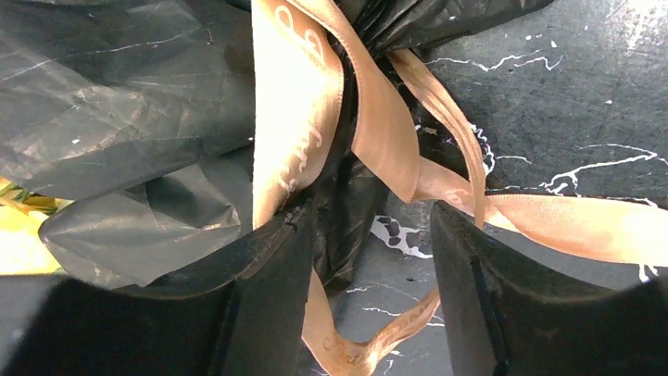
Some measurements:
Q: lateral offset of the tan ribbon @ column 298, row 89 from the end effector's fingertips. Left by 1.9 cm
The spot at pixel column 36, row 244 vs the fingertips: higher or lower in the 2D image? Lower
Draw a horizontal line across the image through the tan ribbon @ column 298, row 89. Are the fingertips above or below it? Below
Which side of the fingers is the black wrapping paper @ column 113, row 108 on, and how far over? Left by 6.7 cm
